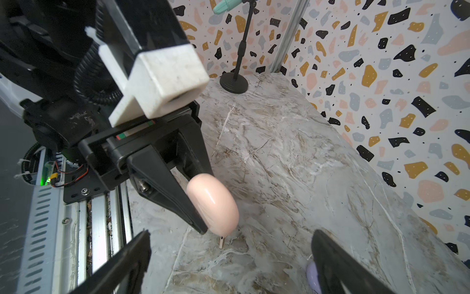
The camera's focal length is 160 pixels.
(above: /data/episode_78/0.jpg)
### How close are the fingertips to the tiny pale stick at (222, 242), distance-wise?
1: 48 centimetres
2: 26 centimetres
2: 26 centimetres

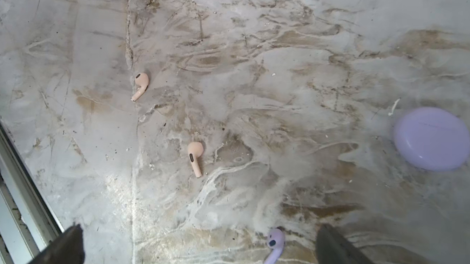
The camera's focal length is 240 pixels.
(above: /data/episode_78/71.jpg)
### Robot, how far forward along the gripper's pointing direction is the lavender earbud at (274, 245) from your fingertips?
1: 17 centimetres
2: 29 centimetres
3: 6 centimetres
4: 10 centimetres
3: 6 centimetres

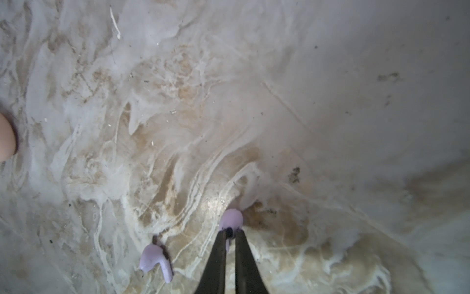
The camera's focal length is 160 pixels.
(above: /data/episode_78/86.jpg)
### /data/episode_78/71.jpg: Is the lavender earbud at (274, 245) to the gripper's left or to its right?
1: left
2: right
2: right

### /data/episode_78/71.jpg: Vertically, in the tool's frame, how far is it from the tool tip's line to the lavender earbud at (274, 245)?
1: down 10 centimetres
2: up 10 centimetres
1: down 10 centimetres

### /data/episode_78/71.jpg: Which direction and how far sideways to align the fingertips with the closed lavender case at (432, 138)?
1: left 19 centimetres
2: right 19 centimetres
2: right 19 centimetres

